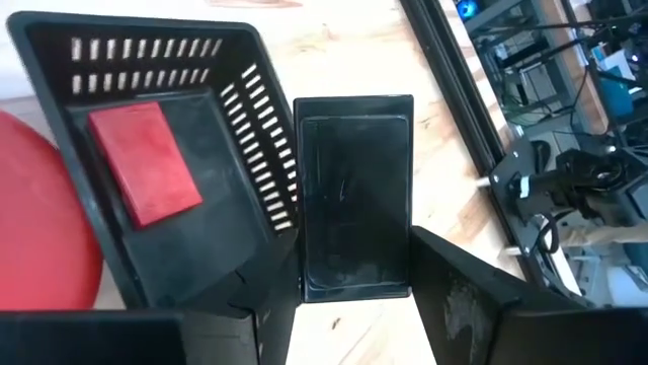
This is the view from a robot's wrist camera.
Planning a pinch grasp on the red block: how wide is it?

0.034 m

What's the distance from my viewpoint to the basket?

0.173 m

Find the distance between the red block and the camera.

0.167 m

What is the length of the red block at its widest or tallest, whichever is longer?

0.061 m

